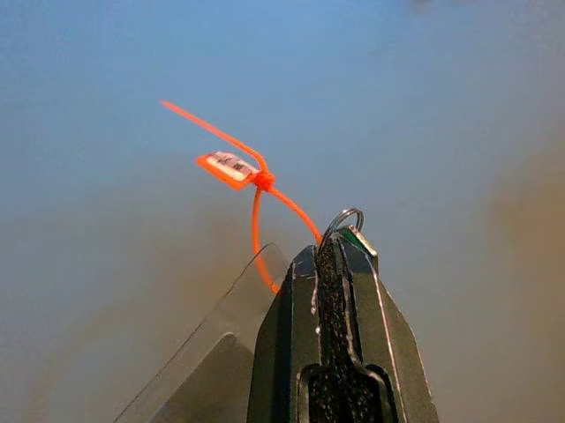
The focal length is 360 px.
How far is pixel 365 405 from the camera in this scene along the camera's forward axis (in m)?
0.06

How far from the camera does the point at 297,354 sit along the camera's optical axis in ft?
0.23

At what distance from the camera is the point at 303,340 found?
2.80 inches

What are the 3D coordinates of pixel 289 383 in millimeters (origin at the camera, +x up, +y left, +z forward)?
(-32, -1, 65)

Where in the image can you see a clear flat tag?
[225,327]

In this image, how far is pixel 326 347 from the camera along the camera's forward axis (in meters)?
0.07

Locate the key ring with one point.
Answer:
(343, 221)

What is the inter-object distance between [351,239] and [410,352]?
0.05 metres

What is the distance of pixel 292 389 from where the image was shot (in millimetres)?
64

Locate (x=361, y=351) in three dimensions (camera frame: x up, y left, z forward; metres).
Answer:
(-0.026, -0.014, 0.067)

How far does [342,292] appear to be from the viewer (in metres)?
0.08

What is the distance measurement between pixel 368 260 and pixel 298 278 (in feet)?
0.06

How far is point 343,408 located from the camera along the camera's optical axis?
6.5 cm

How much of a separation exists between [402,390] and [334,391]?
0.01 m

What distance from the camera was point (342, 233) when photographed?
0.12m
